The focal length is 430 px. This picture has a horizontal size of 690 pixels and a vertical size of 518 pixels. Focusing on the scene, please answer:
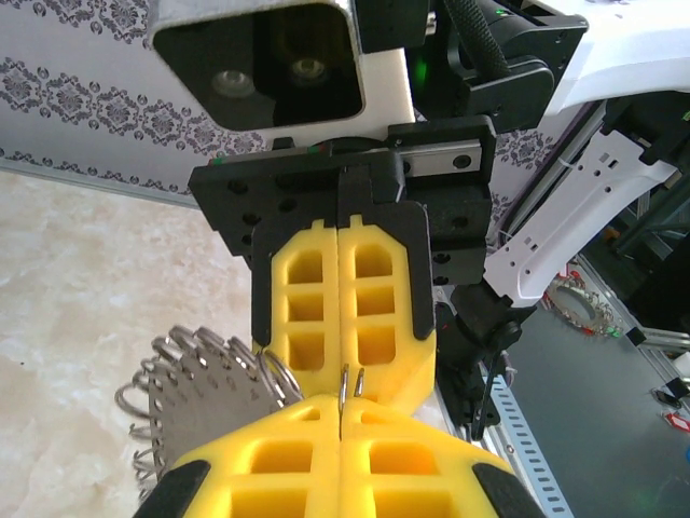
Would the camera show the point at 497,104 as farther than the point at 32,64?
No

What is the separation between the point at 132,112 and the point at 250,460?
0.650m

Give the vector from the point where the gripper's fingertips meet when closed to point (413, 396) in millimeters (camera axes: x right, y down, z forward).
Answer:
(20, 2, 21)

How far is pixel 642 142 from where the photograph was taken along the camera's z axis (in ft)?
1.210

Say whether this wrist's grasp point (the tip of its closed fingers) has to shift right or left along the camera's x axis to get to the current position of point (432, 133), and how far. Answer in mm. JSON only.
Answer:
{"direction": "right", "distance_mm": 30}

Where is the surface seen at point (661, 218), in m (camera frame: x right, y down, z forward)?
(2.424, -0.329, 3.140)

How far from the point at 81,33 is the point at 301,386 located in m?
0.611

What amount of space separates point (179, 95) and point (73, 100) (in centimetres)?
14.1

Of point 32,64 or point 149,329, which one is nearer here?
point 149,329

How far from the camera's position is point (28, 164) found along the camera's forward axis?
60.3 cm

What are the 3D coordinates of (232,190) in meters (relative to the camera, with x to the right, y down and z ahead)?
(-0.035, -0.024, 0.141)

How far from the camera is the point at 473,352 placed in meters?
0.529

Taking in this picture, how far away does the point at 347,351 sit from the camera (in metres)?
0.111

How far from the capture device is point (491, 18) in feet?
0.683

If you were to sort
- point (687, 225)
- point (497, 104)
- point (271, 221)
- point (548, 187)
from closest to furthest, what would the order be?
point (271, 221) → point (497, 104) → point (548, 187) → point (687, 225)

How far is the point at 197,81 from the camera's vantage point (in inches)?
4.01

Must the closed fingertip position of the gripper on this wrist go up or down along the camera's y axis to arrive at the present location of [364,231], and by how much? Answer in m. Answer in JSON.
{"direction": "up", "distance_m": 0.043}

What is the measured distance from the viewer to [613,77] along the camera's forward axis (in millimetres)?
257

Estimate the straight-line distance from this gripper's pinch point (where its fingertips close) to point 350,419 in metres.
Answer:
0.016

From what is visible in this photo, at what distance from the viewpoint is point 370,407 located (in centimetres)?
8.4

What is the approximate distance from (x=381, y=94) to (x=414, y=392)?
0.084m

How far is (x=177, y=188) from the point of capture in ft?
2.282

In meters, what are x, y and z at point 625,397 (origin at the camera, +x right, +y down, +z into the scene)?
(0.464, 0.218, 0.676)

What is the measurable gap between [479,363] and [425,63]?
481mm

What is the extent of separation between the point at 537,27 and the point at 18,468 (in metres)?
0.451

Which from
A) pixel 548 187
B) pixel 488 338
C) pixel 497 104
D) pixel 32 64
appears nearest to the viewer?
pixel 497 104

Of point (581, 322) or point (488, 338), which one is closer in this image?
point (488, 338)
